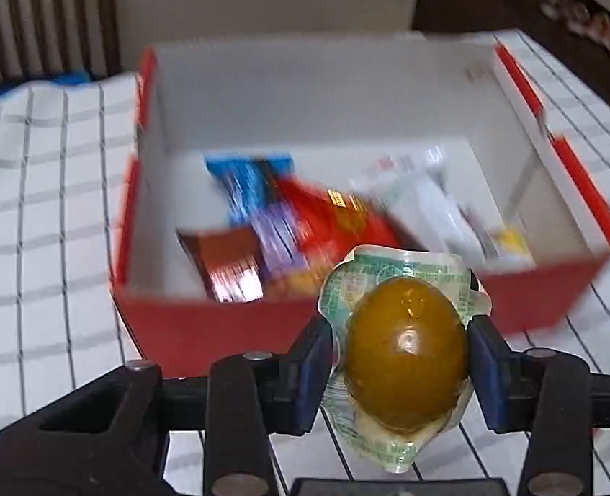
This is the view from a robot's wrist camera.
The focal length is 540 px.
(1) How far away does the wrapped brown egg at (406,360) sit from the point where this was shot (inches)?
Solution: ~4.8 in
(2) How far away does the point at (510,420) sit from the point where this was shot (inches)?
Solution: ~3.7 in
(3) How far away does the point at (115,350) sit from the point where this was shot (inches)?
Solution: ~13.2 in
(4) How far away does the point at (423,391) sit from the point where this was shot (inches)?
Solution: ~4.8 in
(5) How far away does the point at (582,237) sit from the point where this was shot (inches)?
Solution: ~12.0 in
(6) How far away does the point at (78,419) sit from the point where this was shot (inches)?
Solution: ~3.4 in
